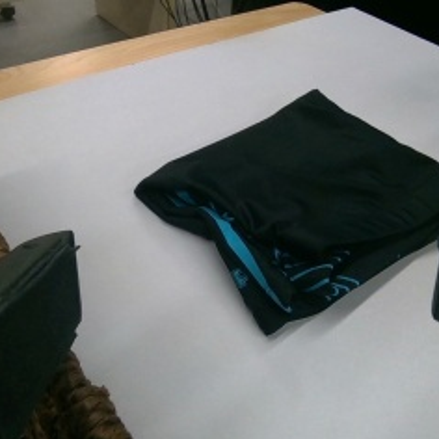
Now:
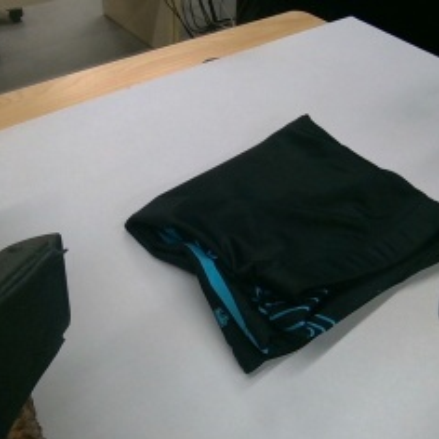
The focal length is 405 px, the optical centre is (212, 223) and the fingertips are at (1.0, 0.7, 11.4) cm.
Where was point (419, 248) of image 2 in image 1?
[437, 214]
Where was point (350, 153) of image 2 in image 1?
[363, 124]
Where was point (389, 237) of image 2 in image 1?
[407, 203]
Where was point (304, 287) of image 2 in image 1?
[328, 244]
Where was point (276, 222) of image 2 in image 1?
[292, 187]
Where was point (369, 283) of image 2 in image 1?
[389, 247]
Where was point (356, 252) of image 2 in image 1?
[375, 216]
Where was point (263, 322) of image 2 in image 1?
[284, 281]
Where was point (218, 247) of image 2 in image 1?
[234, 209]
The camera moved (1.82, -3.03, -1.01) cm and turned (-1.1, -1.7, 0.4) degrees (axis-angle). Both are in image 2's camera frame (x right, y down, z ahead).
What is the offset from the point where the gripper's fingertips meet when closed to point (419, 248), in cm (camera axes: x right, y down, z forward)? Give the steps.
Match in image 1: (437, 214)
Lens distortion: small
Corrected for the turn = (437, 214) rotated by (1.1, 1.7, -0.4) degrees = (453, 204)
Shift in y = 204 − 248 = -44 px
Pixels from centre = 204 − 223 = -19 px
Depth = (focal length × move down − pixels from centre × move ahead) / shift = (405 × (-3.03) − (-19) × (-1.01)) / (-44) = (-1227.15 − 19.19) / (-44) = -1246.34 / (-44) = 28.3 cm
Right of the camera = (x − centre x) × depth / focal length = (419 − 212) × 28.3 / 405 = 14.5 cm
Down from the camera = (y − centre y) × depth / focal length = (248 − 223) × 28.3 / 405 = 1.7 cm
From the fingertips = (right, down, depth) − fingertips = (14.5, 1.7, 28.3) − (1.0, 0.7, 11.4) = (13.5, 1.0, 16.9) cm
If I closed now, would that point be between the fingertips? no
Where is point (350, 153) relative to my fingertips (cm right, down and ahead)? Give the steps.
Match in image 1: (363, 124)
Lens distortion: small
Corrected for the turn = (363, 124) rotated by (1.1, 1.7, -0.4) degrees = (377, 113)
Shift in y = 113 − 153 = -40 px
Pixels from centre = 113 − 223 = -110 px
Depth = (focal length × move down − pixels from centre × move ahead) / shift = (405 × (-3.03) − (-110) × (-1.01)) / (-40) = (-1227.15 − 111.1) / (-40) = -1338.25 / (-40) = 33.5 cm
Right of the camera = (x − centre x) × depth / focal length = (350 − 212) × 33.5 / 405 = 11.4 cm
Down from the camera = (y − centre y) × depth / focal length = (153 − 223) × 33.5 / 405 = -5.8 cm
From the fingertips = (right, down, depth) − fingertips = (11.4, -5.8, 33.5) − (1.0, 0.7, 11.4) = (10.4, -6.5, 22.1) cm
If I closed now, would that point be between the fingertips? no
